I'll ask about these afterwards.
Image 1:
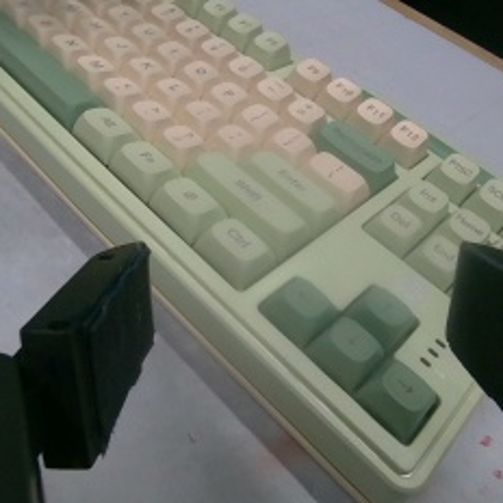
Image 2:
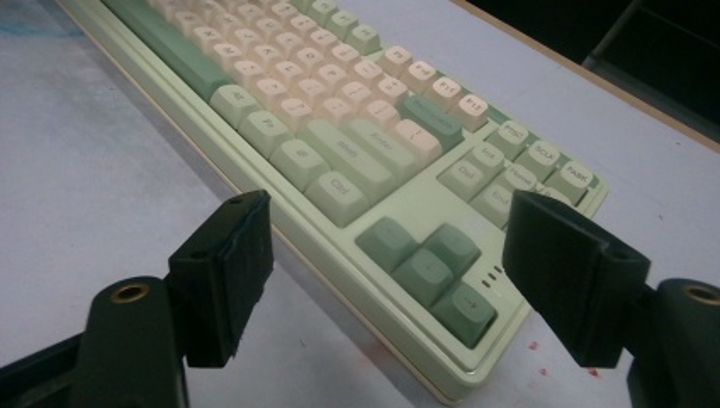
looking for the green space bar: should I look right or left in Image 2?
left
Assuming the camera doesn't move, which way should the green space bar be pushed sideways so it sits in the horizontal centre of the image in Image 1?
right
